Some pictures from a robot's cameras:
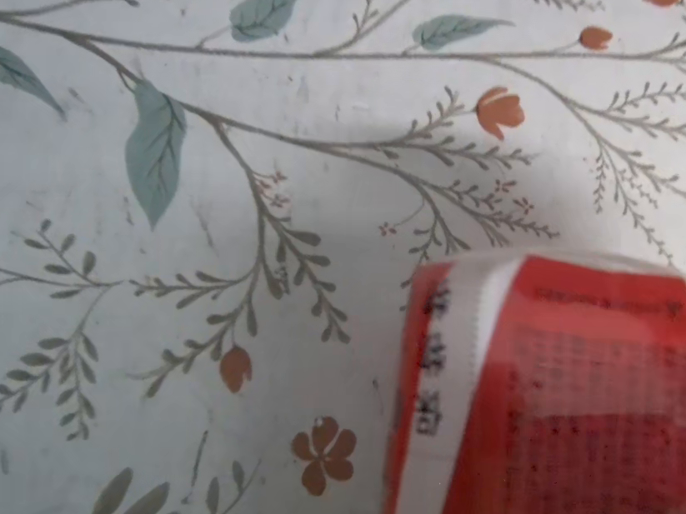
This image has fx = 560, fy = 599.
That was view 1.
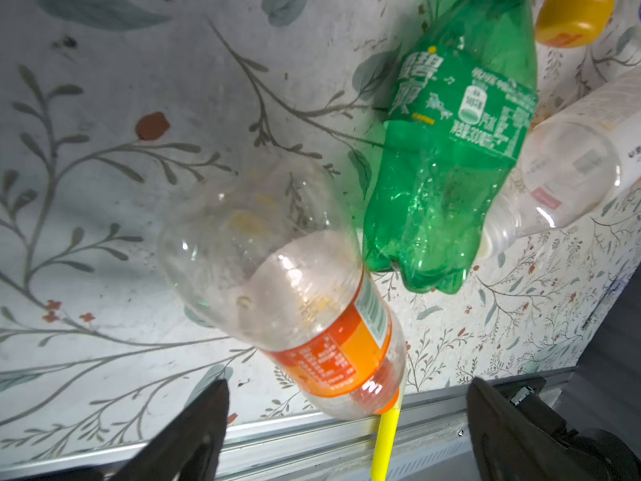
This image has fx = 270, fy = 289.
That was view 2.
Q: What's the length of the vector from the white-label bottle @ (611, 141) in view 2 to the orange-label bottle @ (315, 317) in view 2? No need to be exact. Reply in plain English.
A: That's roughly 19 cm.
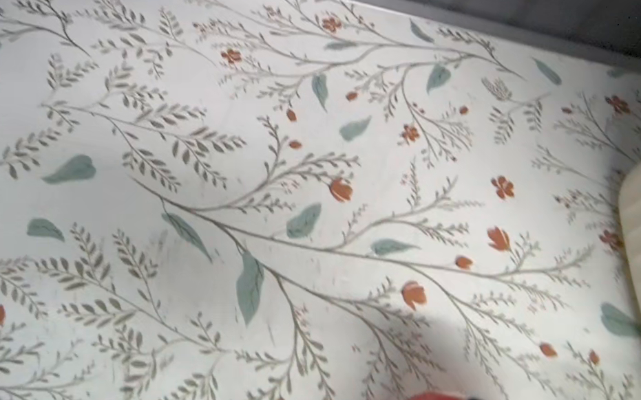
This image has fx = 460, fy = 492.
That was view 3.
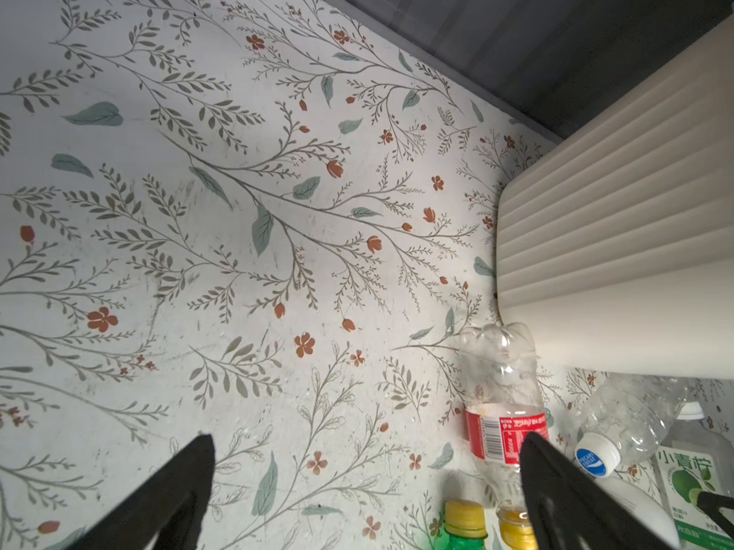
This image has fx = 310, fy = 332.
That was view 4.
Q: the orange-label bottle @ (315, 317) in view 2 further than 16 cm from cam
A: no
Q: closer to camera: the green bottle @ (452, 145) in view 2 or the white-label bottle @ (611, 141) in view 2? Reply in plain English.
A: It looks like the green bottle is nearer.
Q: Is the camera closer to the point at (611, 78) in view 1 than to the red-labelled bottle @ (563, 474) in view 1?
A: no
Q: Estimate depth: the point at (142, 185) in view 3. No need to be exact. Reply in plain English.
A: Depth: 28 cm.
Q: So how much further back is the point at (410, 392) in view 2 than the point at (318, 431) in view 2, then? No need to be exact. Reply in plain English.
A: About 4 cm further away.
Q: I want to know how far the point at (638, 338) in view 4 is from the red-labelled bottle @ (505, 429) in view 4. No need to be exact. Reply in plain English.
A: roughly 11 cm
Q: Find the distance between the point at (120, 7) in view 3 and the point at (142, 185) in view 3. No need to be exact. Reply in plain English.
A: 15 cm
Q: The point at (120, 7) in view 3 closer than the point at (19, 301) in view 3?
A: no
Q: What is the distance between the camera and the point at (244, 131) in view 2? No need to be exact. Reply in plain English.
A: It's about 12 cm away.
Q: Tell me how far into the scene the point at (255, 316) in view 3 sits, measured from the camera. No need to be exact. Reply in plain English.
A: Close to 26 cm.
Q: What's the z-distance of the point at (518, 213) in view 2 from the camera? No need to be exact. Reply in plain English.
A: That's 15 cm.
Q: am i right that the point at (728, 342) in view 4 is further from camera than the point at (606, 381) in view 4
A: no
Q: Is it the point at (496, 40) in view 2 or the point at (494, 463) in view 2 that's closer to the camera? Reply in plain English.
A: It looks like the point at (494, 463) in view 2 is nearer.
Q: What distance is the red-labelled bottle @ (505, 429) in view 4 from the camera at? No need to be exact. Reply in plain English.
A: It's roughly 24 cm from the lens.
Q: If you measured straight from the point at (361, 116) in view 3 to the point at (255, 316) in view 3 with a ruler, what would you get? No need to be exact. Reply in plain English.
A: Around 16 cm.
